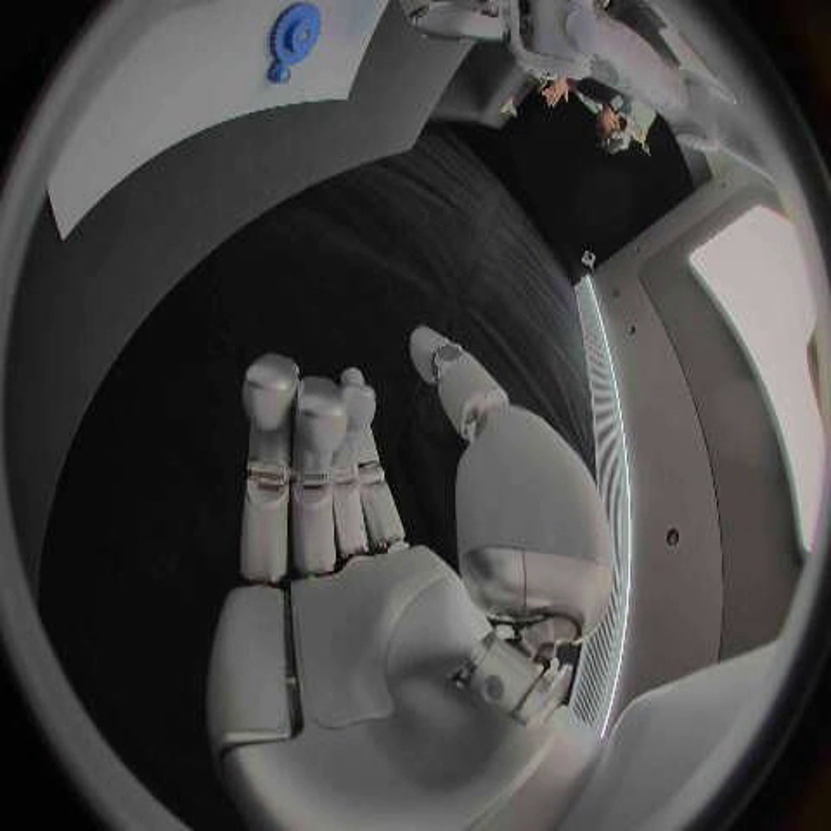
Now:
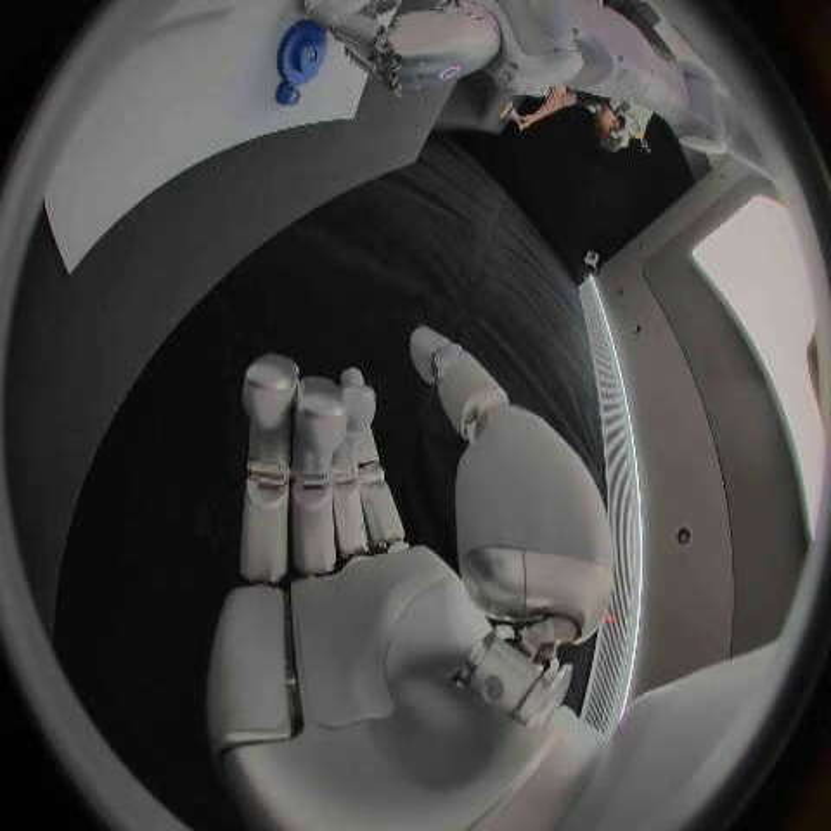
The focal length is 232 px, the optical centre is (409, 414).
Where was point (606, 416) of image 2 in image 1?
[598, 415]
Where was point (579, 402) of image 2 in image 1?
[572, 401]
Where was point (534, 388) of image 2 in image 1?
[527, 385]
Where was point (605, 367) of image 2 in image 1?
[598, 367]
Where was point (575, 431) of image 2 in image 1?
[568, 430]
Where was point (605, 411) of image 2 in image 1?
[596, 410]
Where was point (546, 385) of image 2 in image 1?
[539, 382]
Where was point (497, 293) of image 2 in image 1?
[493, 288]
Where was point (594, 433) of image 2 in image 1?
[586, 432]
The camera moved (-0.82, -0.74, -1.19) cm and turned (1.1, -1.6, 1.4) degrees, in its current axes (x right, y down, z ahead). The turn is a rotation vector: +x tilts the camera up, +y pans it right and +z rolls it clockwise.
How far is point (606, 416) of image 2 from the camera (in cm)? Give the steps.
In image 1: (598, 415)
Lens distortion: too large to triangulate
Estimated depth ≈ 158.1 cm
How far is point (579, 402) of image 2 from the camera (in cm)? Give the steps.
In image 1: (572, 401)
Lens distortion: too large to triangulate
Estimated depth ≈ 142.5 cm
